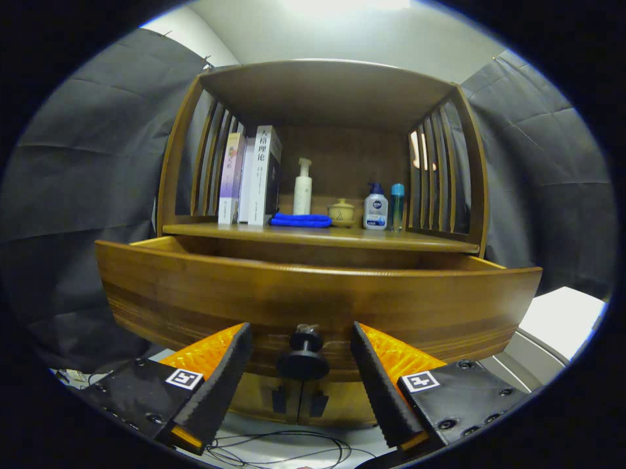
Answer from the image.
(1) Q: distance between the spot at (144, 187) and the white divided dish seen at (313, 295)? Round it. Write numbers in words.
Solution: No white divided dish in view.
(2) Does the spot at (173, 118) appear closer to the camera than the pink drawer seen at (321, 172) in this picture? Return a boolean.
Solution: Not in frame.
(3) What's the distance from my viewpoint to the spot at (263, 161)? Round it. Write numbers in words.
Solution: Forty-four centimetres.
